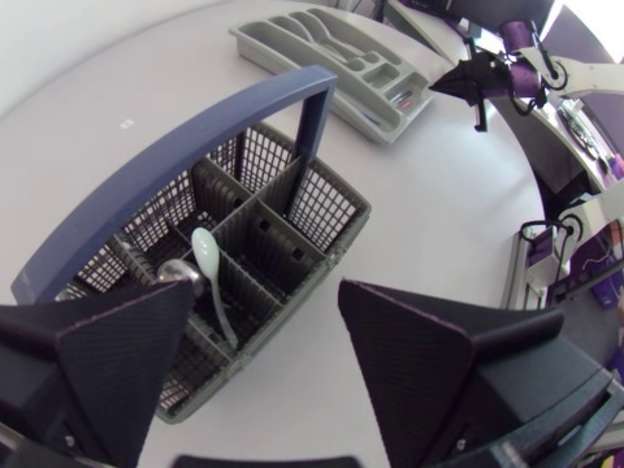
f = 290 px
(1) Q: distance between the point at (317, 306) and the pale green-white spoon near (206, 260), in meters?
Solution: ~0.165 meters
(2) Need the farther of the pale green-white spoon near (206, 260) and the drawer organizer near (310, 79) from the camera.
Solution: That would be the pale green-white spoon.
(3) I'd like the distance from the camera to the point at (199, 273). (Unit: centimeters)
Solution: Approximately 18.7 centimeters.
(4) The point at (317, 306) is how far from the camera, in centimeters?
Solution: Depth: 31.4 centimeters.
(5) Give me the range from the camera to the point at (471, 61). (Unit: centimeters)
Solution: Maybe 35.9 centimeters.
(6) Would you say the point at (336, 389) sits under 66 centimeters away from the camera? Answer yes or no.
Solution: yes
